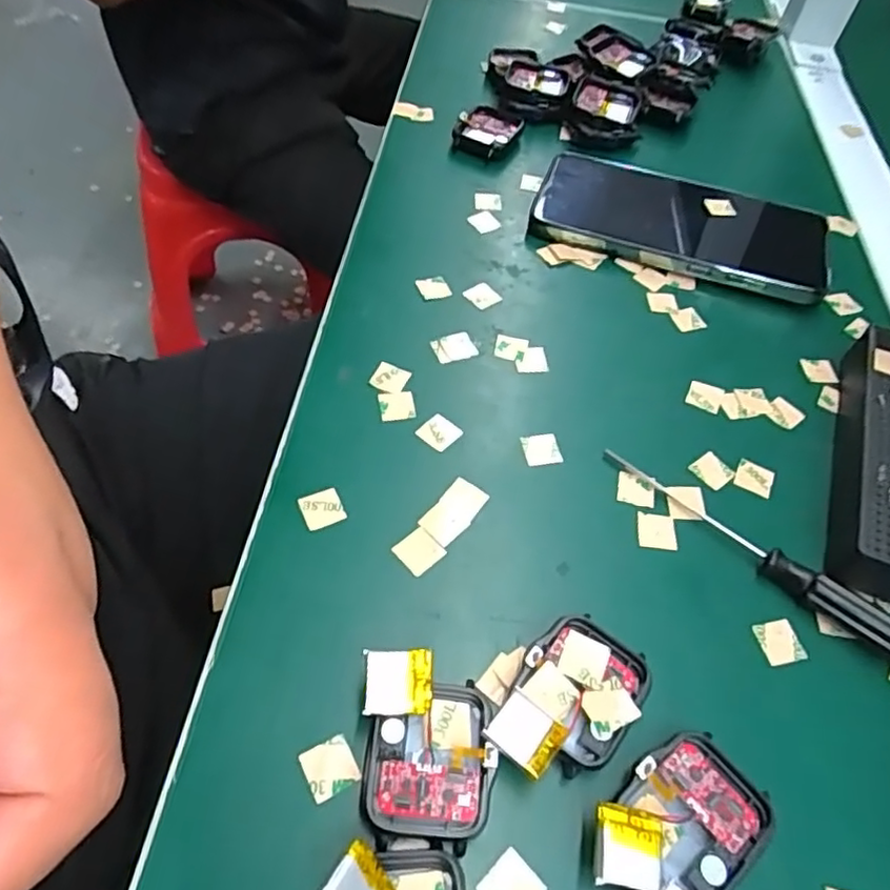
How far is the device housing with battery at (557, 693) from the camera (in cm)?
21.9
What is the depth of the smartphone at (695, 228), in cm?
38.2
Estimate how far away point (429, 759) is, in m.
0.197
